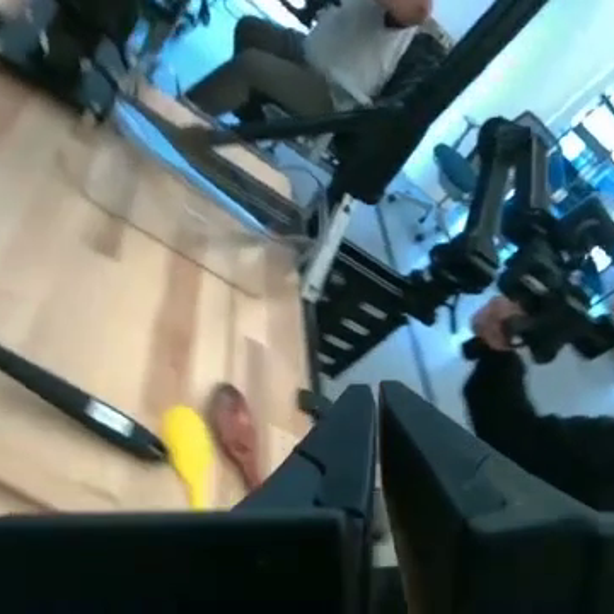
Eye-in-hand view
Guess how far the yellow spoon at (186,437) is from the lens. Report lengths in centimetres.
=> I'd say 43.8 cm.
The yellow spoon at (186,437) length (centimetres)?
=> About 8.0 cm.
